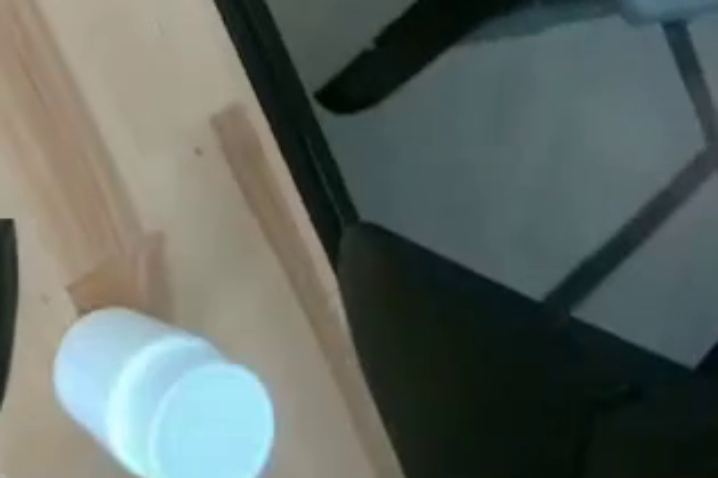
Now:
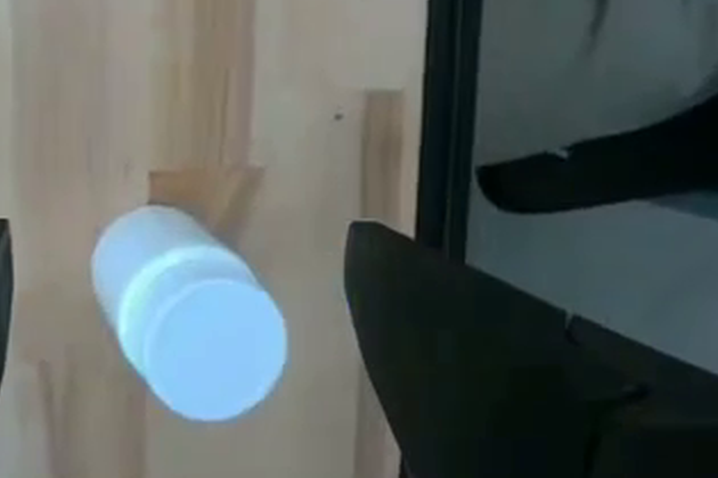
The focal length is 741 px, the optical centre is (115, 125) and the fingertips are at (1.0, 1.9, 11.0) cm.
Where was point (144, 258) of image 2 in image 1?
[111, 380]
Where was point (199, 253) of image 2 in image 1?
[156, 353]
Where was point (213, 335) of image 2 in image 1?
[207, 423]
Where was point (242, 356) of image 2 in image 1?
[239, 425]
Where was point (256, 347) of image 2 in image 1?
[247, 411]
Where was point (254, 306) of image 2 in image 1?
[237, 382]
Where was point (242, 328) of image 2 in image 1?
[232, 407]
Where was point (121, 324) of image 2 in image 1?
[121, 450]
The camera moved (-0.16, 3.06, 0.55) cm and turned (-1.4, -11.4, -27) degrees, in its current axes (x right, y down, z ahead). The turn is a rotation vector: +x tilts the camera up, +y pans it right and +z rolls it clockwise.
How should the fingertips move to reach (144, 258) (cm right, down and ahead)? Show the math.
Same point in image 1: (111, 380)
Lens distortion: small
Without the rotation = (111, 380) rotated by (1.4, 11.4, 27) degrees = (142, 366)
Shift in y = 366 − 258 = 108 px
Pixels from centre = 366 − 125 = 241 px
Depth = (focal length × move down − pixels from centre × move ahead) / shift = (741 × 3.06 − 241 × 0.55) / 108 = (2267.46 − 132.55) / 108 = 2134.91 / 108 = 19.8 cm
Right of the camera = (x − centre x) × depth / focal length = (144 − 115) × 19.8 / 741 = 0.8 cm
Down from the camera = (y − centre y) × depth / focal length = (258 − 125) × 19.8 / 741 = 3.6 cm
Offset = (right, down, depth) − fingertips = (0.8, 3.6, 19.8) − (1.0, 1.9, 11.0) = (-0.2, 1.7, 8.8) cm
Is that point where the fingertips would close? no
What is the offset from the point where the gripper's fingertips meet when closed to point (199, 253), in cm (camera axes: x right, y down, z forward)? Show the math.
Same point in image 1: (156, 353)
Lens distortion: small
Without the rotation = (156, 353) rotated by (1.4, 11.4, 27) degrees = (194, 365)
Shift in y = 365 − 253 = 112 px
Pixels from centre = 365 − 125 = 240 px
Depth = (focal length × move down − pixels from centre × move ahead) / shift = (741 × 3.06 − 240 × 0.55) / 112 = (2267.46 − 132) / 112 = 2135.46 / 112 = 19.1 cm
Right of the camera = (x − centre x) × depth / focal length = (199 − 115) × 19.1 / 741 = 2.2 cm
Down from the camera = (y − centre y) × depth / focal length = (253 − 125) × 19.1 / 741 = 3.3 cm
Offset = (right, down, depth) − fingertips = (2.2, 3.3, 19.1) − (1.0, 1.9, 11.0) = (1.2, 1.4, 8.1) cm
Is that point where the fingertips would close? no
